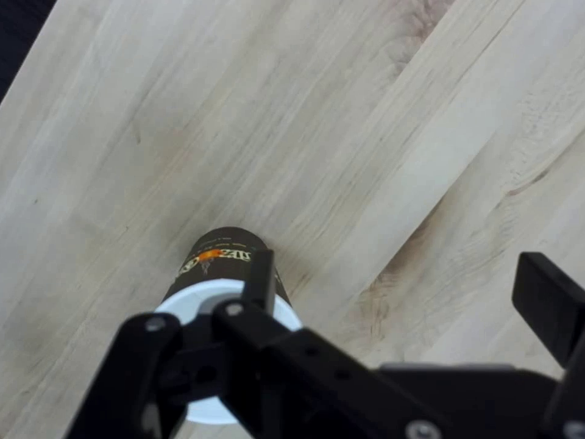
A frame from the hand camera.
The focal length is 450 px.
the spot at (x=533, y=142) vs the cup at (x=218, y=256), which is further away Looking at the spot at (x=533, y=142) and the cup at (x=218, y=256), the one further back is the spot at (x=533, y=142).
